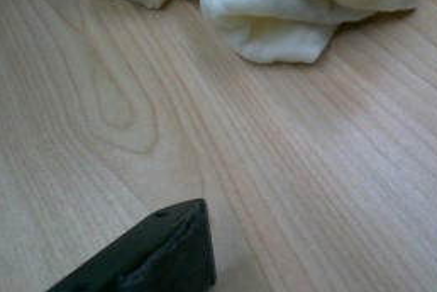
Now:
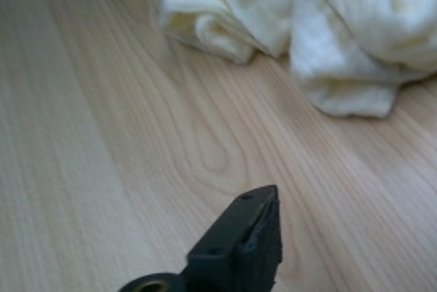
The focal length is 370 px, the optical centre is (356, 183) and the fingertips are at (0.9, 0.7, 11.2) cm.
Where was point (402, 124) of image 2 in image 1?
[336, 71]
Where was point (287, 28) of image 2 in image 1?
out of view
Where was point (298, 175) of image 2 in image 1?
[216, 129]
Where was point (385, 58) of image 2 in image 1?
out of view
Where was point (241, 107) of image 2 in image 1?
[152, 55]
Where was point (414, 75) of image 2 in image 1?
[347, 15]
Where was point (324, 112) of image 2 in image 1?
[247, 59]
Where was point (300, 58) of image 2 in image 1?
out of view
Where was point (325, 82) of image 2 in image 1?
[244, 23]
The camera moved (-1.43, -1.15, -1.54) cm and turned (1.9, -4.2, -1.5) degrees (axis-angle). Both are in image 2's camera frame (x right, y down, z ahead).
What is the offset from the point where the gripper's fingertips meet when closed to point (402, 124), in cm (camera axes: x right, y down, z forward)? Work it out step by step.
In image 1: (336, 71)
Lens distortion: small
Corrected for the turn = (336, 71) rotated by (-1.9, 4.2, 1.5) degrees = (366, 84)
Parallax in y = 84 - 124 = -40 px
Pixels from centre = 84 - 183 = -99 px
Depth = (focal length · move down - pixels from centre · move ahead) / parallax = (370 · (-1.15) - (-99) · (-1.54)) / (-40) = (-425.5 - 152.46) / (-40) = -577.96 / (-40) = 14.4 cm
Right of the camera = (x - centre x) · depth / focal length = (402 - 356) · 14.4 / 370 = 1.8 cm
Down from the camera = (y - centre y) · depth / focal length = (124 - 183) · 14.4 / 370 = -2.3 cm
From the fingertips = (right, down, depth) - fingertips = (1.8, -2.3, 14.4) - (0.9, 0.7, 11.2) = (0.9, -3.0, 3.2) cm
Would closing now pinch that exact spot? no
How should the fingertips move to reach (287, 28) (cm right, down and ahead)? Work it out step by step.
In image 1: out of view, so can't triangulate
Depth ≈ 15.6 cm
Right of the camera = (x - centre x) · depth / focal length = (287 - 356) · 15.6 / 370 = -2.9 cm
Down from the camera = (y - centre y) · depth / focal length = (28 - 183) · 15.6 / 370 = -6.5 cm
From the fingertips = (right, down, depth) - fingertips = (-2.9, -6.5, 15.6) - (0.9, 0.7, 11.2) = (-3.8, -7.2, 4.4) cm
Would closing now pinch that exact spot? no
